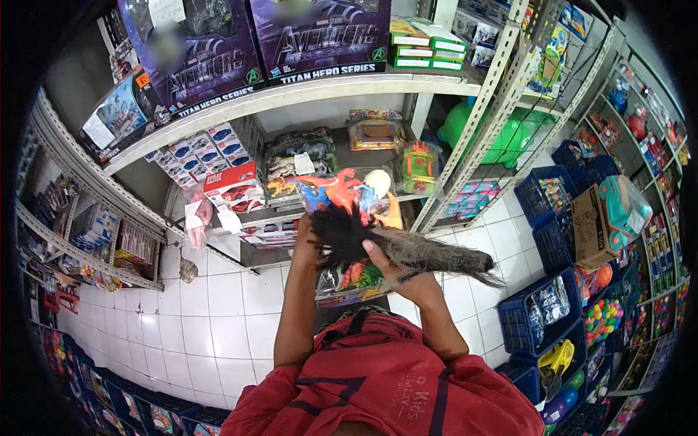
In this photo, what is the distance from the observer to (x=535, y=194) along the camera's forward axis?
142.7 cm

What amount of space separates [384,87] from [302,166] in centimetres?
37.4

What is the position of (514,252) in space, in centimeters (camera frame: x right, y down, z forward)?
(129.0, 29.5, 148.2)

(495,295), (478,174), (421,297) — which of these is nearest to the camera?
(421,297)

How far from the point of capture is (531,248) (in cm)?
145.0

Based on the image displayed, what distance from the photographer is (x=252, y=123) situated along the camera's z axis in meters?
0.75

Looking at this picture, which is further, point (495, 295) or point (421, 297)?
point (495, 295)

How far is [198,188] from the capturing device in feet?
2.25

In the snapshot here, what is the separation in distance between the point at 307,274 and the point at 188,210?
641mm

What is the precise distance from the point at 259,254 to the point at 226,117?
41.87 inches

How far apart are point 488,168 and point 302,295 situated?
0.92m

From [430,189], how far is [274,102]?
55.2 centimetres

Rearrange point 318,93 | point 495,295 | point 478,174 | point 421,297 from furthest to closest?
point 495,295
point 478,174
point 318,93
point 421,297

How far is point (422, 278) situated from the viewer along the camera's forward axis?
0.25m

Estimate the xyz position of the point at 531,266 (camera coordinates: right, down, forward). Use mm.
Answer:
(1450, 418, 1397)

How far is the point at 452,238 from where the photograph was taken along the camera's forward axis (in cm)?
149.8

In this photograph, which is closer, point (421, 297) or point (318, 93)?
point (421, 297)

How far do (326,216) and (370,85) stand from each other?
231 millimetres

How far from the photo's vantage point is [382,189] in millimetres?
371

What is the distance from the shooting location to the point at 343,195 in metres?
0.34

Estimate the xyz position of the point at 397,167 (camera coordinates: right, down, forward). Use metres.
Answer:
(0.145, -0.177, 0.782)

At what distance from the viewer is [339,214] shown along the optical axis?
1.094ft
